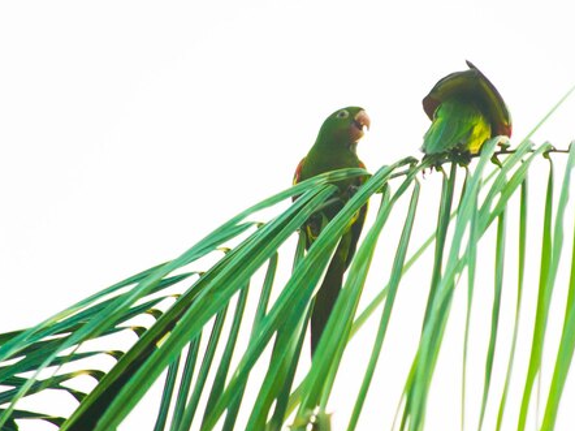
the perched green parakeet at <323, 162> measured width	0.1 m
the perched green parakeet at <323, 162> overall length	0.3 m
